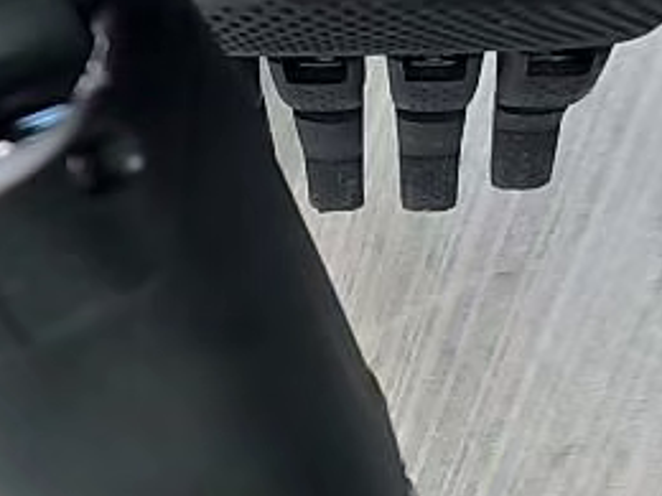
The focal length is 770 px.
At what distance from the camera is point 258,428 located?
5.5 centimetres

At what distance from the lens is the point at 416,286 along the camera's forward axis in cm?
102.5

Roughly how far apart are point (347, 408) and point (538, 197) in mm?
829

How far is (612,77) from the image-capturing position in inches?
30.69

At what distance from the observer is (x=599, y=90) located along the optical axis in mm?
791

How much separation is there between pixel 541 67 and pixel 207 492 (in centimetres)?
8.5

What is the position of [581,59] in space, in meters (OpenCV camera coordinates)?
(0.037, -0.027, 0.109)

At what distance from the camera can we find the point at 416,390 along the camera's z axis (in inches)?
39.83

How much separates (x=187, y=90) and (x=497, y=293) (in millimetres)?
869

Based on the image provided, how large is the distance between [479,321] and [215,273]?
889 millimetres

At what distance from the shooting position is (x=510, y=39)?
0.281 ft

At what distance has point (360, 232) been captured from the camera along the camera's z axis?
1.14m

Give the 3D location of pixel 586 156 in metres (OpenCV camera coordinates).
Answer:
(0.274, -0.097, 0.801)

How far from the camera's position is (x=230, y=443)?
0.05 meters

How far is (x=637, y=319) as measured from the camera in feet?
2.41

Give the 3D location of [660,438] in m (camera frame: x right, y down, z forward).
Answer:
(0.315, 0.183, 0.704)
